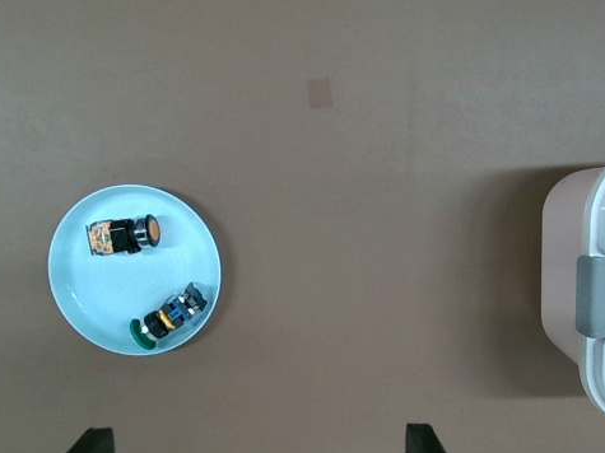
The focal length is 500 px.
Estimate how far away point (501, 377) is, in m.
0.55
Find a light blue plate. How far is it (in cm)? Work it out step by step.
Pixel: (102, 293)
Opposite edges: (49, 269), (220, 269)
Size in the image = 220 - 49 = 171 px
Actual size: about 18.5 cm
Depth = focal length * actual size / size in the image = 500 * 18.5 / 171 = 54.1 cm
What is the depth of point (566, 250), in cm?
44.0
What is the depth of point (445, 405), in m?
0.56
